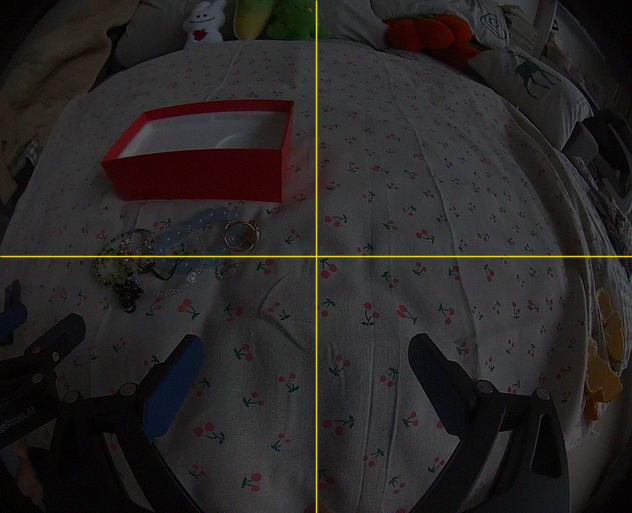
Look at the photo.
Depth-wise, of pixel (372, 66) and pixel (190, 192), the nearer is pixel (190, 192).
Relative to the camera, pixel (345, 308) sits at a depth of 16 centimeters.
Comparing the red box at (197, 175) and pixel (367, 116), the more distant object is pixel (367, 116).
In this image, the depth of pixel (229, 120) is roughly 21 centimeters.
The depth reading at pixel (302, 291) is 17 centimeters.
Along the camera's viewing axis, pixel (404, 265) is 18 centimeters out.
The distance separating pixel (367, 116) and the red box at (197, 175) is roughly 23 centimeters.
